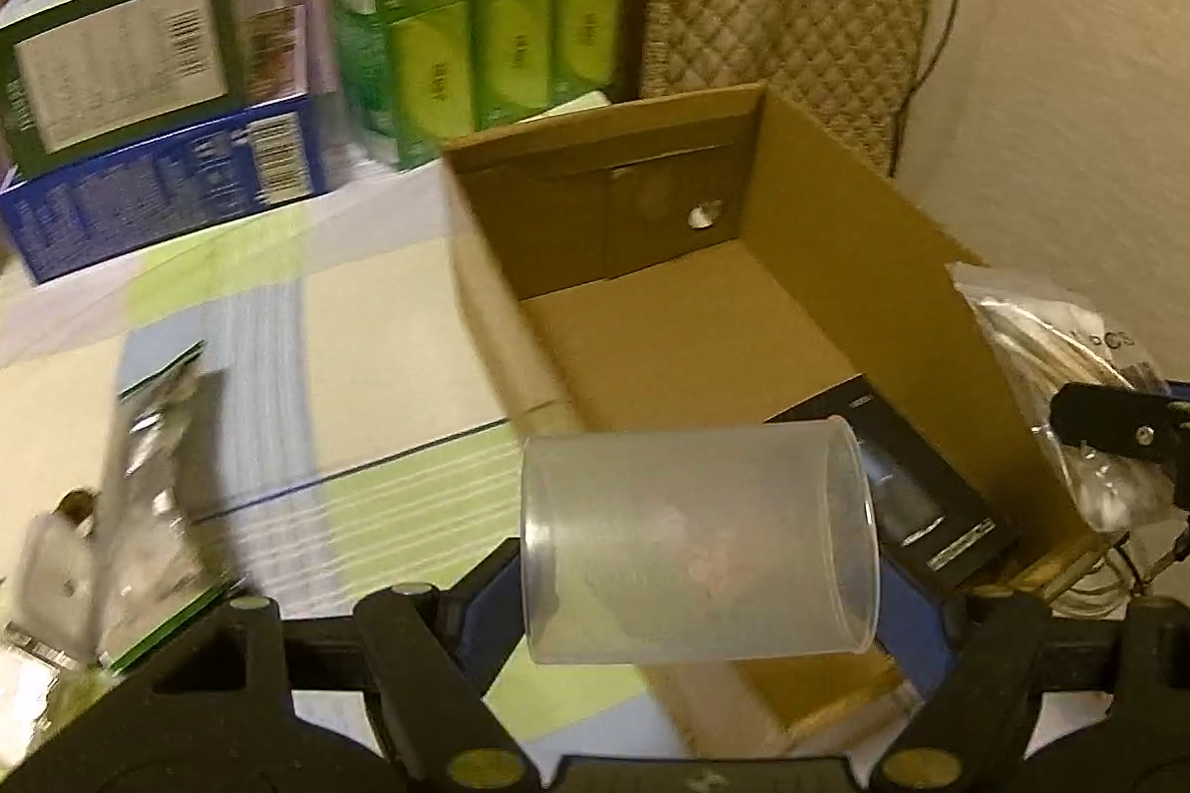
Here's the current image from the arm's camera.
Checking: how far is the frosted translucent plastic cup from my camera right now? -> 14.1 cm
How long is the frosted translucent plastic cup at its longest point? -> 6.8 cm
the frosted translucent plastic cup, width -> 4.6 cm
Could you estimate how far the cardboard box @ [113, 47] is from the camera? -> 34.7 cm
